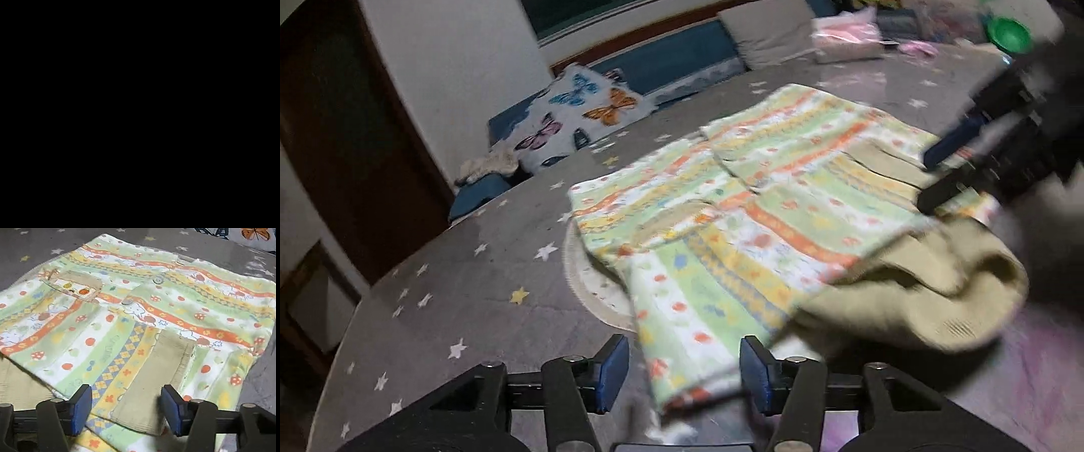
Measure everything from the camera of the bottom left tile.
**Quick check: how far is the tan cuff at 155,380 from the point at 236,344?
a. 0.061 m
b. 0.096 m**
b

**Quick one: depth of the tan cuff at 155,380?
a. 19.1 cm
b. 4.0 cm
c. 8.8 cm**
a

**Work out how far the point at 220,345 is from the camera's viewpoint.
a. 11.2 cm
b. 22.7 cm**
b

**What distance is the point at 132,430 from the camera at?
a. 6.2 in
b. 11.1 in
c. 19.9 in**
a

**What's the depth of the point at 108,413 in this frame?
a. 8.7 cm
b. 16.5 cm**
b

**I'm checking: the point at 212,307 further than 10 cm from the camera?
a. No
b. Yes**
b

